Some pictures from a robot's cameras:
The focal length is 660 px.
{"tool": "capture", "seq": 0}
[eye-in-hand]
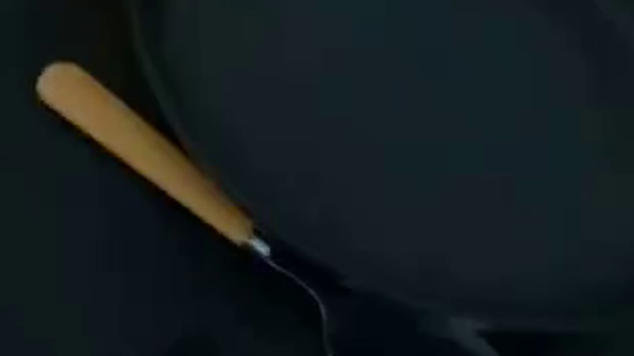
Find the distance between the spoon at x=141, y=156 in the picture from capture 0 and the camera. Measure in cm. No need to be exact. 23 cm.
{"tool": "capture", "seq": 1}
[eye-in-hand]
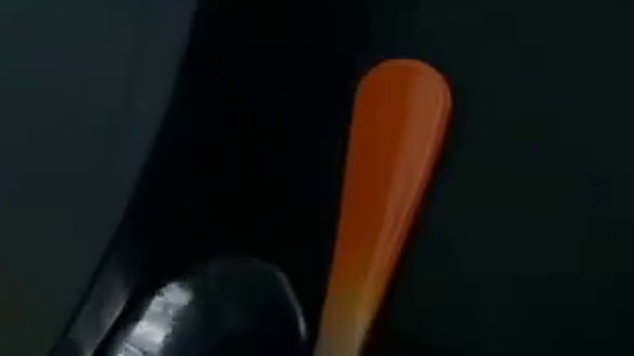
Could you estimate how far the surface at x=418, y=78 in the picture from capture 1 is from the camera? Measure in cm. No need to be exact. 12 cm.
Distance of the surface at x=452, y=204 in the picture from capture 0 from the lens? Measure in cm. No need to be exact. 25 cm.
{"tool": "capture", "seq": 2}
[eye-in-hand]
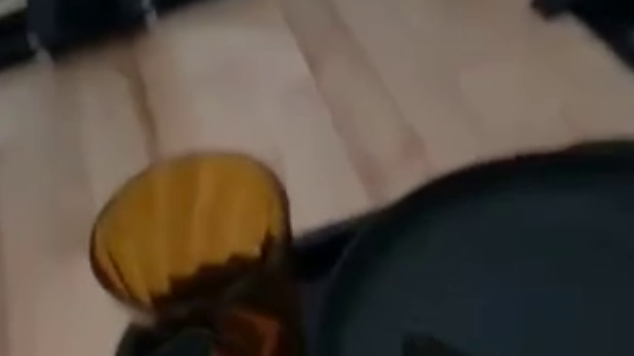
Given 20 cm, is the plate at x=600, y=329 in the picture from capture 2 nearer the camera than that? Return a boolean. False
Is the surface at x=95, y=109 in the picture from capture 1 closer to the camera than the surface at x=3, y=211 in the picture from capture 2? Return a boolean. True
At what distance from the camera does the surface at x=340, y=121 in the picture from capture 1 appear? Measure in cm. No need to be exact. 13 cm.
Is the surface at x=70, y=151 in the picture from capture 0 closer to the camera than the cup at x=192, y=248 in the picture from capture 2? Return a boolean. True
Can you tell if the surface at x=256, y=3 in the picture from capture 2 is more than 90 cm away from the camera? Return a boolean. False
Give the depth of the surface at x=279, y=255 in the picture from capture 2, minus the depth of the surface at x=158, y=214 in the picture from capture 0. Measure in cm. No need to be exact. 5 cm.
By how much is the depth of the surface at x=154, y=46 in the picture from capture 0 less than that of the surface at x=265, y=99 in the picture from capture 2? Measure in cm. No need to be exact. 29 cm.
